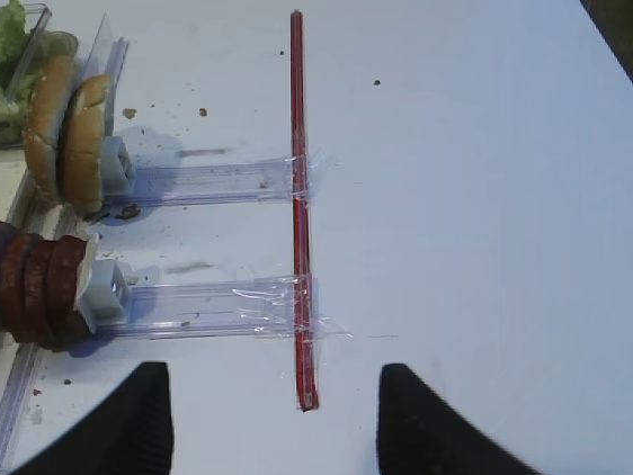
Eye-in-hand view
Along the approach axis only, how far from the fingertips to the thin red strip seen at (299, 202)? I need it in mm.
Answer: Around 279 mm
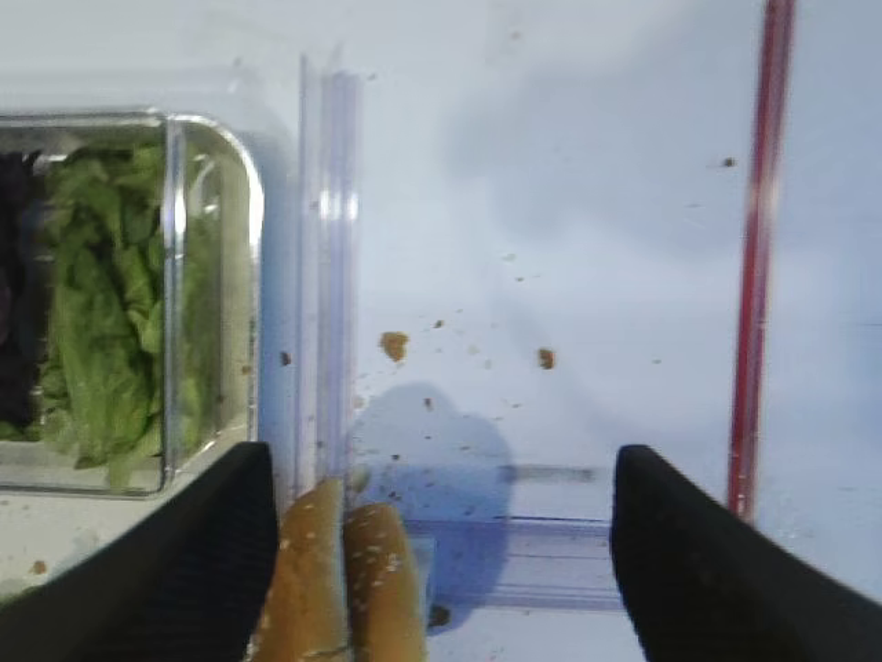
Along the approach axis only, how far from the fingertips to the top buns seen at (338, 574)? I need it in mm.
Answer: Around 58 mm
